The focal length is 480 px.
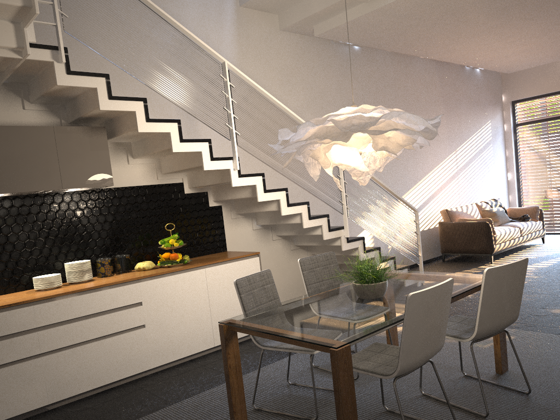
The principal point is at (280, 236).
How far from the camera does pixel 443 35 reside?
6.76 m

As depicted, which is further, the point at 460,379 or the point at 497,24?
the point at 497,24

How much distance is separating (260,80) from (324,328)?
415 centimetres

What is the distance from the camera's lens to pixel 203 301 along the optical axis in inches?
184

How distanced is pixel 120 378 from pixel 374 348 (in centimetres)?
231

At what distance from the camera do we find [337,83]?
6924mm

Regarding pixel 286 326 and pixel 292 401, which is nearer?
pixel 286 326

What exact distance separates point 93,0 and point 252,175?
6.45 feet

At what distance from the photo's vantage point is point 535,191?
1041 cm

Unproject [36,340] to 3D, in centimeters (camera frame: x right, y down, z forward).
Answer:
(-186, 80, 370)

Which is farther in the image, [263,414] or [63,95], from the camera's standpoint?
[63,95]

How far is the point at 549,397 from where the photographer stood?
3.07 m

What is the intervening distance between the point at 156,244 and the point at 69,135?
1.40m

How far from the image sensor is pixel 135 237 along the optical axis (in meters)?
4.86

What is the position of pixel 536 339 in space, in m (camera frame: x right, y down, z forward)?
(2.18, 0.88, 4.13)

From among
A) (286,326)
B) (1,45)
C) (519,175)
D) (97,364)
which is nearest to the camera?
(286,326)

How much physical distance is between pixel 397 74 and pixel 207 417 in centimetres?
646

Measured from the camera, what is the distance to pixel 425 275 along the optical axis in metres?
3.78

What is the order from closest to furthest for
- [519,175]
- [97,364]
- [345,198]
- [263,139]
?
[97,364] → [263,139] → [345,198] → [519,175]

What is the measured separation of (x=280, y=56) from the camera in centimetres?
619

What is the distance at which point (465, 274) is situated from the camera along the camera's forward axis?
366 centimetres

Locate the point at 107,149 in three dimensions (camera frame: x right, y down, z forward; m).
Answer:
(-1.54, -0.78, 4.33)

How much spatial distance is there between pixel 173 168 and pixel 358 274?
7.99 ft
